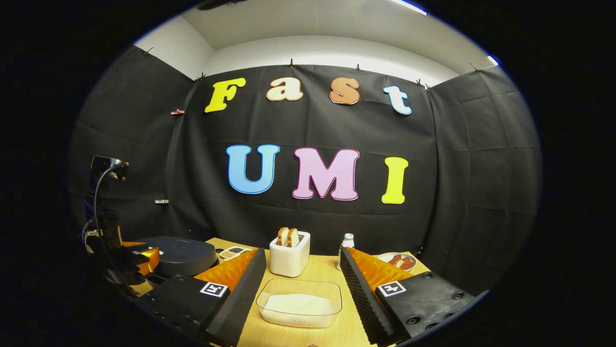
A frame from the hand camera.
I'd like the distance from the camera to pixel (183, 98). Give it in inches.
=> I'd estimate 31.6 in.
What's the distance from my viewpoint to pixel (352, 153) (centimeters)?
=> Estimated at 89.1 cm.
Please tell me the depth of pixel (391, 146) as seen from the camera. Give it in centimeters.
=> Depth: 89.5 cm.
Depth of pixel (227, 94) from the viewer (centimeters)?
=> Roughly 90.5 cm from the viewpoint.
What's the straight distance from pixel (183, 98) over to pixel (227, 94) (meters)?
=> About 0.376 m apart.
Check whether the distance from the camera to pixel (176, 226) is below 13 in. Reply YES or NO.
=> NO.
